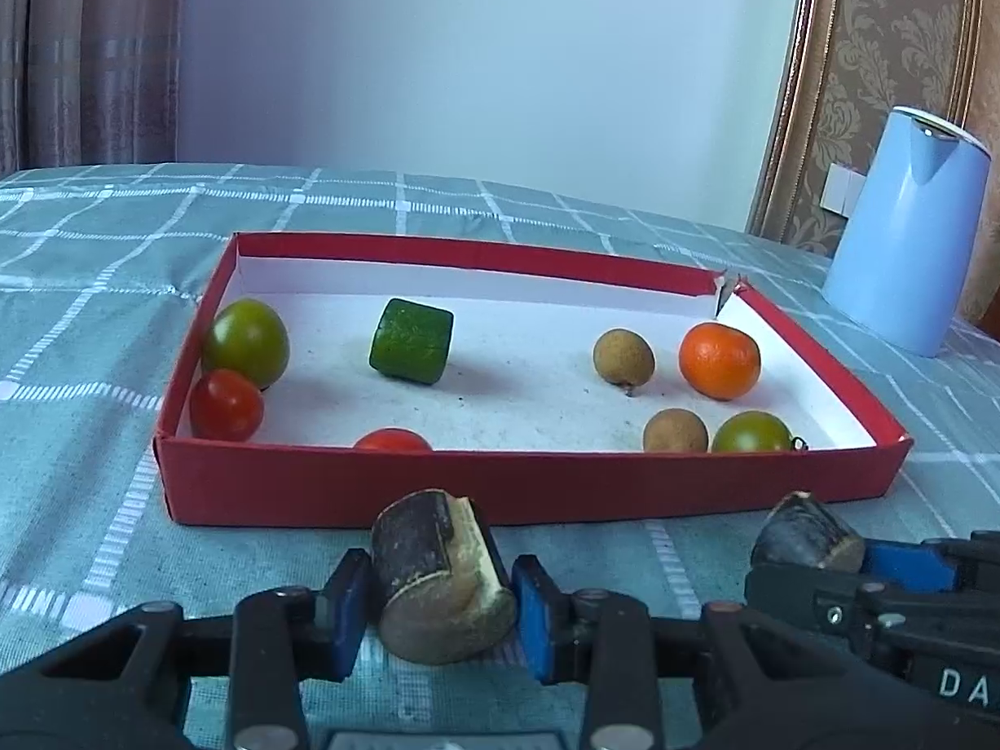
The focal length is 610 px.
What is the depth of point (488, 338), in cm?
30.4
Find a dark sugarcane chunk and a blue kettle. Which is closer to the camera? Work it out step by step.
Dark sugarcane chunk: pixel (440, 588), depth ≈ 13.0 cm
Blue kettle: pixel (908, 229), depth ≈ 42.8 cm
Depths: 13.0 < 42.8
Closer: dark sugarcane chunk
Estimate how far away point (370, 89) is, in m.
1.062
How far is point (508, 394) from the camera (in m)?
0.264
